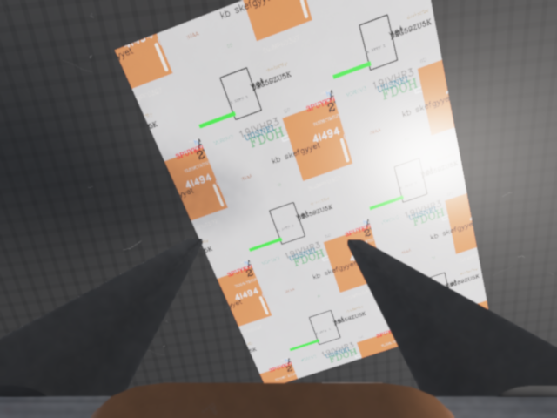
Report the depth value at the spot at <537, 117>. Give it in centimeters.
The spot at <537, 117> has a depth from the camera of 21.1 centimeters.

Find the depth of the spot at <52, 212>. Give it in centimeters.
The camera is separated from the spot at <52, 212> by 21.4 centimeters.

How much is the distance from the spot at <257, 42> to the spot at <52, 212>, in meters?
The spot at <52, 212> lies at a distance from the spot at <257, 42> of about 0.196 meters.

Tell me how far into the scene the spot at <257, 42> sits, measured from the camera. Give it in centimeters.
From where the picture was taken, the spot at <257, 42> is about 19.1 centimeters away.

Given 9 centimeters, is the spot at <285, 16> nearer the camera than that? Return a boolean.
False

